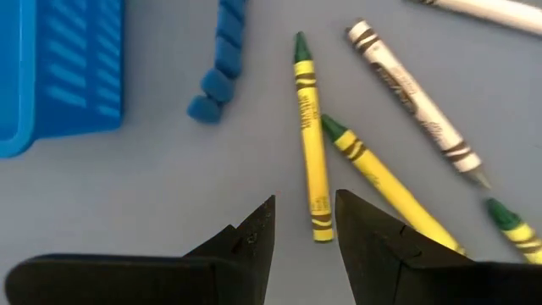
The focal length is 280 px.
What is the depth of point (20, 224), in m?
0.134
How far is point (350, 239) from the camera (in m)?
0.087
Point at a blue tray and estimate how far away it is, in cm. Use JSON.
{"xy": [61, 42], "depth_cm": 8.6}
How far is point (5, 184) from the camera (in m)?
0.135
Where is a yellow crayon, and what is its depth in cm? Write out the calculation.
Pixel: (303, 67)
Edges: (300, 32), (324, 242)
Size in pixels = sqrt((324 - 300)^2 + (242 - 32)^2) = 211 px
Physical size: about 9.2 cm
Depth = focal length * physical size / size in pixels = 280 * 9.2 / 211 = 12.2 cm
